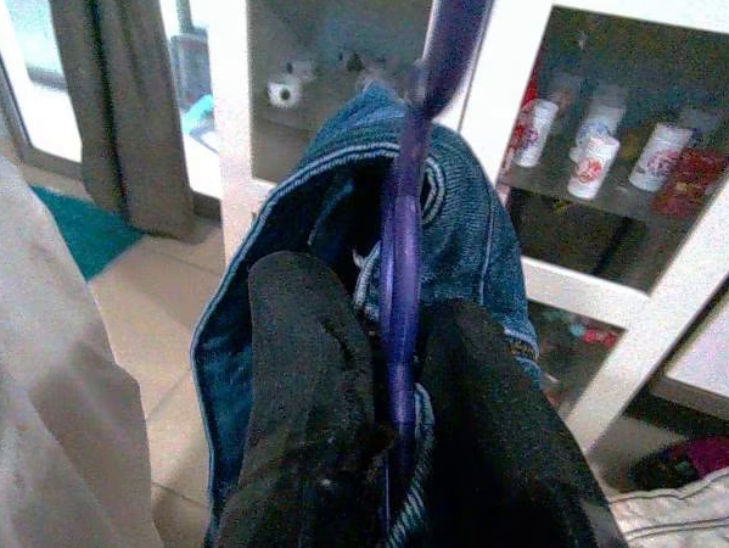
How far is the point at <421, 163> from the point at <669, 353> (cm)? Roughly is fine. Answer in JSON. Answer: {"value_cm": 78}
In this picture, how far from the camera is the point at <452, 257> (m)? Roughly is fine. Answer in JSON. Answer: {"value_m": 0.10}
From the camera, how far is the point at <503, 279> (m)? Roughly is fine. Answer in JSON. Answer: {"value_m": 0.12}
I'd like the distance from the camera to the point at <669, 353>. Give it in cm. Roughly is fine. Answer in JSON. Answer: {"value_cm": 72}
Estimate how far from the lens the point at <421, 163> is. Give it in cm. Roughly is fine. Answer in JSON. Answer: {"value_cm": 8}
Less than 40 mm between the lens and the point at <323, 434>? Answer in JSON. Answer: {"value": false}
